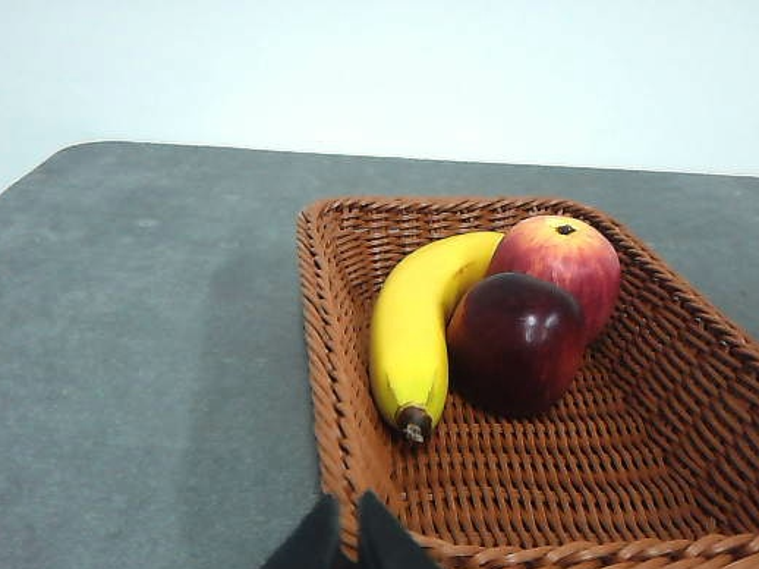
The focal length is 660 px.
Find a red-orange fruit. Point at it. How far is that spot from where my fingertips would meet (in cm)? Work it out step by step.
Where the fingertips would meet: pixel (354, 512), depth ≈ 12.3 cm
Red-orange fruit: pixel (558, 251), depth ≈ 32.9 cm
Forward = object depth - fingertip depth = 32.9 - 12.3 = 20.6 cm
Right of the fingertips ≈ 10.2 cm
Down from the fingertips ≈ -8.0 cm
Distance = √(forward² + right² + down²) = √(20.6² + 10.2² + (-8.0)²) = 24.3 cm
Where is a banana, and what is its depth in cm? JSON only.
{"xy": [413, 332], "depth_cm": 30.5}
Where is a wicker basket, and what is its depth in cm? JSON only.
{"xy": [602, 566], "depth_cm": 19.0}
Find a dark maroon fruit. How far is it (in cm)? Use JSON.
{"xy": [519, 340], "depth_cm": 29.2}
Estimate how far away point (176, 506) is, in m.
0.27
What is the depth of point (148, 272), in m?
0.45
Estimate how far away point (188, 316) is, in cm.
40.0
